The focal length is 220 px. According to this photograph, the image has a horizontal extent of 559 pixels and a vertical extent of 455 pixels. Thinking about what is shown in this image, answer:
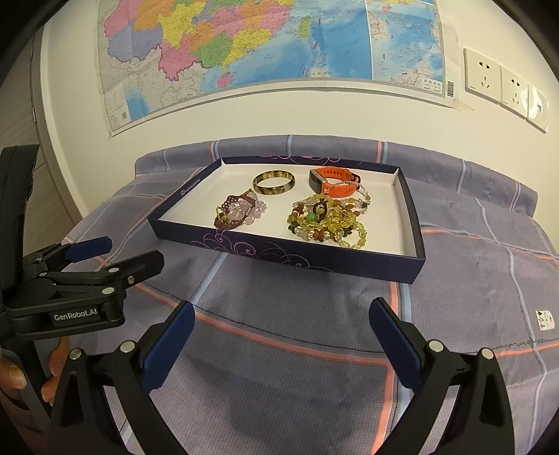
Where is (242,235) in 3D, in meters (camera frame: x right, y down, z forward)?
(-0.033, -0.007, 0.185)

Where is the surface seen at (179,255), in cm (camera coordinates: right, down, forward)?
(-11.2, 1.4, 21.8)

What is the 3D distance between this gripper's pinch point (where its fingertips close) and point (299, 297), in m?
0.04

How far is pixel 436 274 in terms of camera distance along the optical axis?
0.16 m

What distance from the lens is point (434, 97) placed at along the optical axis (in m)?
0.23

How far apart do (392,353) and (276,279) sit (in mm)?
119

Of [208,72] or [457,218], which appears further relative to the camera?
[208,72]

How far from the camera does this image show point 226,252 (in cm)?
21.4

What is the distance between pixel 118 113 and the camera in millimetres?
436

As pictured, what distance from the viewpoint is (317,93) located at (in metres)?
0.31

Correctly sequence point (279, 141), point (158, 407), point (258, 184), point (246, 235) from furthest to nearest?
point (279, 141)
point (258, 184)
point (246, 235)
point (158, 407)

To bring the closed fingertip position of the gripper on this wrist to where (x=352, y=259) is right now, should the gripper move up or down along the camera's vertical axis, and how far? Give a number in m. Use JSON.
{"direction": "up", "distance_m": 0.023}

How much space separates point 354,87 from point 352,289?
326 millimetres

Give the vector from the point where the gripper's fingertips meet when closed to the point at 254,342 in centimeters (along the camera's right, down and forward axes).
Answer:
(-2.0, 3.5, 1.2)

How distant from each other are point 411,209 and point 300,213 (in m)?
0.12

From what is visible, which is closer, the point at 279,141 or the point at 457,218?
the point at 457,218

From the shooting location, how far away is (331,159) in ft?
0.96

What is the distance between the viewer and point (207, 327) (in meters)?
0.15

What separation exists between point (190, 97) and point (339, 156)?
351 mm

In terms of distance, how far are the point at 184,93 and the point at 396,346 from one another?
548 mm

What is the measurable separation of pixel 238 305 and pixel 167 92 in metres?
0.52

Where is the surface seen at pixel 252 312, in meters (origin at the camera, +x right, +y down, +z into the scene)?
(-0.022, 0.054, 0.160)

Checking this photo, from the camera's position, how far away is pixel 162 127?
0.44m

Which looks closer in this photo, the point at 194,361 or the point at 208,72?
the point at 194,361

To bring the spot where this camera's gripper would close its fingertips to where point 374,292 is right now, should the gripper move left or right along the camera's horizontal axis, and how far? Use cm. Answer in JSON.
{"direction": "right", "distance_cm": 7.6}

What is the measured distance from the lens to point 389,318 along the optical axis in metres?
0.09

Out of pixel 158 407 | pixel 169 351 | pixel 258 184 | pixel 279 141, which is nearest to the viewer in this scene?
pixel 169 351
